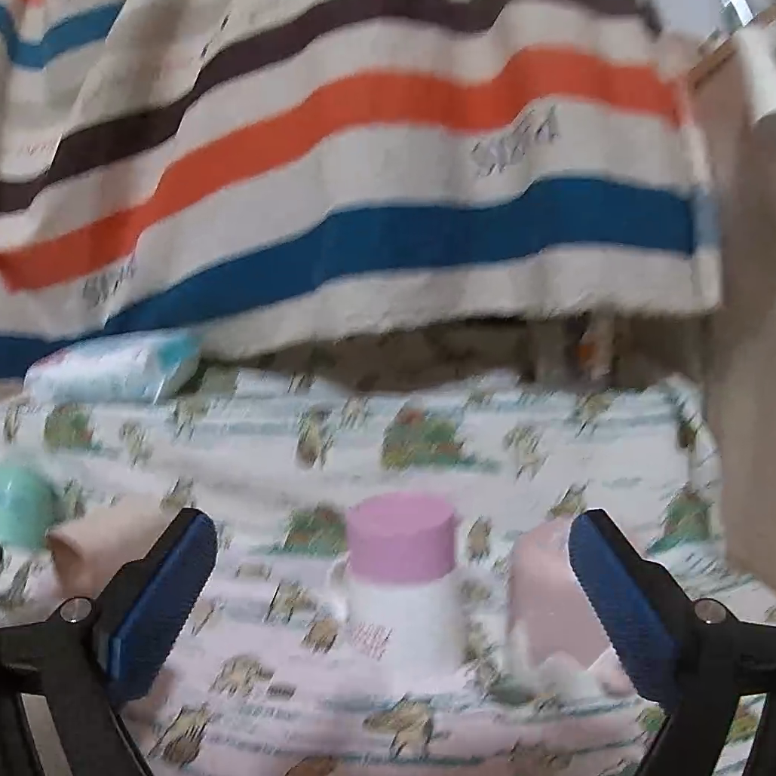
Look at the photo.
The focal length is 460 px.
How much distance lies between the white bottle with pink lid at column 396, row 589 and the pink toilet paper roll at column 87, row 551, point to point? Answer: 23.5 cm or so.
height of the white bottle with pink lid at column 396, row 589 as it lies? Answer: I'd say 10.6 cm.
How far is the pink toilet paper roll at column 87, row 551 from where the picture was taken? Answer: Roughly 27.6 cm.
